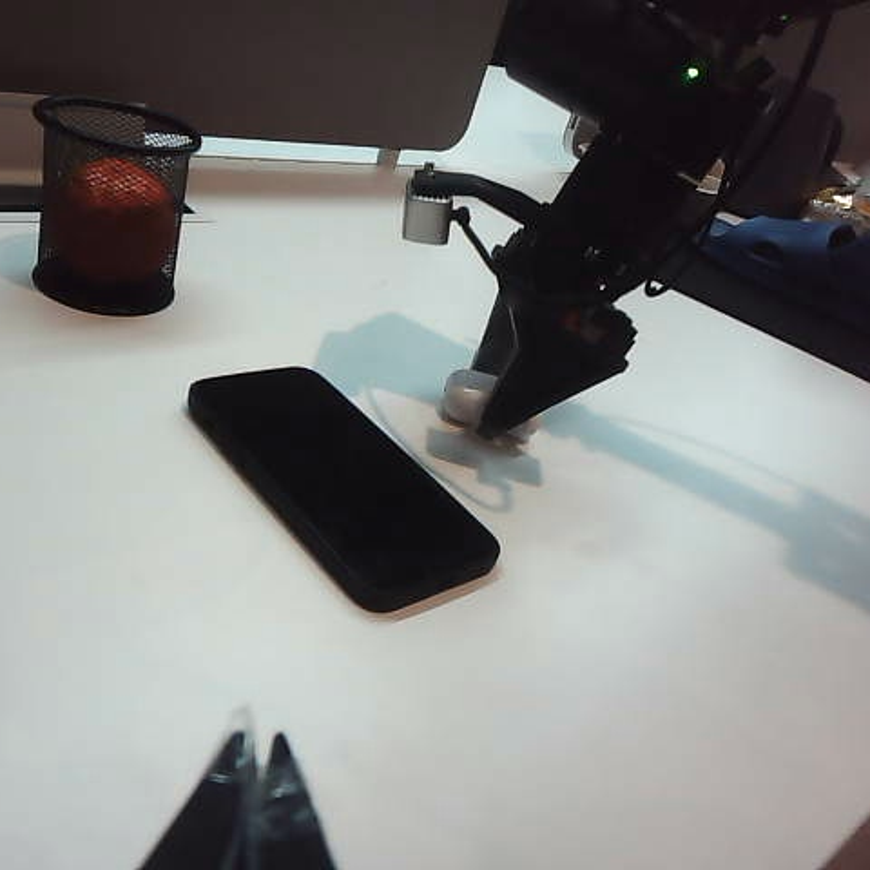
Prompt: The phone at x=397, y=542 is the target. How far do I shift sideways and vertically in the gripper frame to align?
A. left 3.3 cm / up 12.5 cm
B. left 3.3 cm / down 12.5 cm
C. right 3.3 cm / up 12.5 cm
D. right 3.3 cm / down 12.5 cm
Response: D.

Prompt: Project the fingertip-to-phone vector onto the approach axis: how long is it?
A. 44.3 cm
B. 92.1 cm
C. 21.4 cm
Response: C.

